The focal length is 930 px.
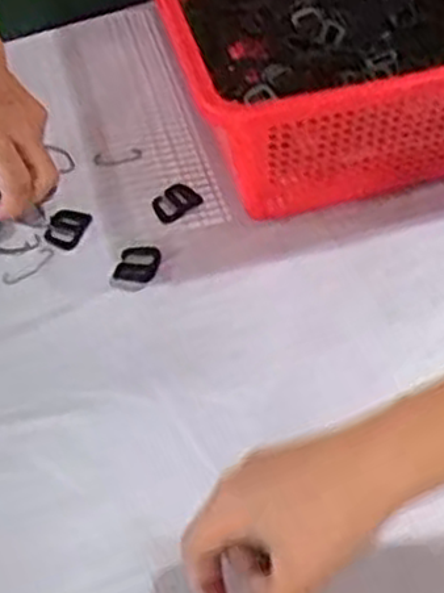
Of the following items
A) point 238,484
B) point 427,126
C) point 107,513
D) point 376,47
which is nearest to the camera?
point 238,484

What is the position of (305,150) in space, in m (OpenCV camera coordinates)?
(0.051, -0.089, 0.563)

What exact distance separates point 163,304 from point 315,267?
0.329ft

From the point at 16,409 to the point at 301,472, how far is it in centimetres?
21.0

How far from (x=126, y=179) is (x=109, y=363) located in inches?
6.50

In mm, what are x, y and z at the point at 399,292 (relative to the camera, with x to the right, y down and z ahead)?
(110, -3, 571)

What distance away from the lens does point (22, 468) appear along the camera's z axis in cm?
51.2

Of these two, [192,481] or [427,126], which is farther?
[427,126]

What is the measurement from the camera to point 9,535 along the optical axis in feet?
1.596

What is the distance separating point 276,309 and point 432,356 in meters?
0.100

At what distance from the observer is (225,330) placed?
1.868 ft

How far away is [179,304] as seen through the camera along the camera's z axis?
584 millimetres

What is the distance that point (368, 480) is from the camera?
37.4cm

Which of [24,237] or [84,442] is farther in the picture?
[24,237]

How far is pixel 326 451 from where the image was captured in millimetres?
393

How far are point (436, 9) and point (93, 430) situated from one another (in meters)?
0.440

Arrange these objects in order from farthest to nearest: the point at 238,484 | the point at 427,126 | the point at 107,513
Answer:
the point at 427,126 > the point at 107,513 > the point at 238,484

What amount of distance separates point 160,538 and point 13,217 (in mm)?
254

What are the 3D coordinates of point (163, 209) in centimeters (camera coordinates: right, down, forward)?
(-4.0, -6.0, 63.5)

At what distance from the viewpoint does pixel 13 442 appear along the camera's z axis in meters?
0.524

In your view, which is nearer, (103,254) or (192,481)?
(192,481)

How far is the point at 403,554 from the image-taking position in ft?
1.503

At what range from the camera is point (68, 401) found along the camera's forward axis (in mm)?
540
